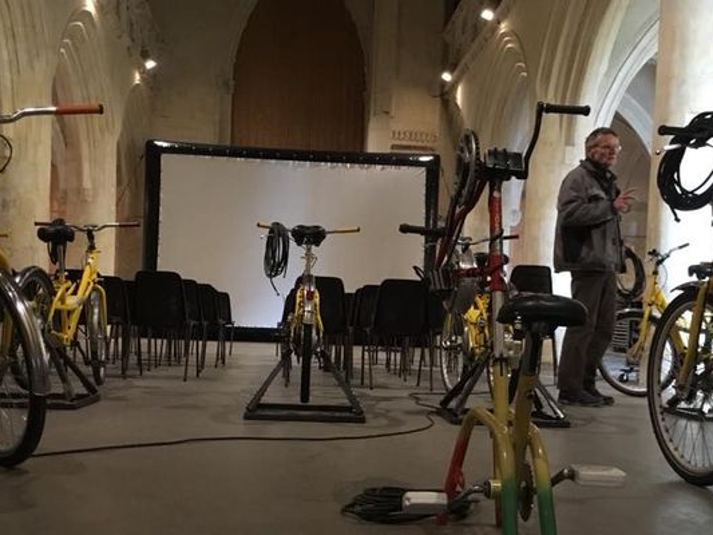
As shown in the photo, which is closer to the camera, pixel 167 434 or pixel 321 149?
pixel 167 434

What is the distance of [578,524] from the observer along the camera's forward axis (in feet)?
7.02

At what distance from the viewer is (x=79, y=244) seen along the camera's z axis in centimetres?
1332

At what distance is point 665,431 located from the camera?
9.33ft

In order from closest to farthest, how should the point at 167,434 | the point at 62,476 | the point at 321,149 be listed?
the point at 62,476
the point at 167,434
the point at 321,149

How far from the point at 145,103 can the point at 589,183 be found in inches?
523

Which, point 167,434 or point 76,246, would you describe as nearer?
point 167,434

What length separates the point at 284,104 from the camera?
17.9 meters

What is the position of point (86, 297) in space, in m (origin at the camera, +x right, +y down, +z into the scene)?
(-1.77, 0.20, 4.65)

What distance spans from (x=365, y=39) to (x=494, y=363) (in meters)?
17.1

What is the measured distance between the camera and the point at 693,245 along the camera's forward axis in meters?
5.21

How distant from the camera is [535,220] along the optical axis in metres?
9.33

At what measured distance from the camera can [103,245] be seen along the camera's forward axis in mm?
12733

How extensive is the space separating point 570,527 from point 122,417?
233cm

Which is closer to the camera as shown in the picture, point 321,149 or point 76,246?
point 76,246

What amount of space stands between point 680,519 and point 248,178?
8.31m

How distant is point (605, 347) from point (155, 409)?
2.69 meters

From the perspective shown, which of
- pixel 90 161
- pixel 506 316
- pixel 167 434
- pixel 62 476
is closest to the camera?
pixel 506 316

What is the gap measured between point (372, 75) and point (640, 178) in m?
6.68

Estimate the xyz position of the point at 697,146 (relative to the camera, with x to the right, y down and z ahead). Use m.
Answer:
(1.31, -0.46, 2.78)

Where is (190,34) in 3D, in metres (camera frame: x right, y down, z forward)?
(-3.90, -5.49, 16.73)

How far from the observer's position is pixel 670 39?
5.53 meters

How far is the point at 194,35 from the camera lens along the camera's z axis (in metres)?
16.8
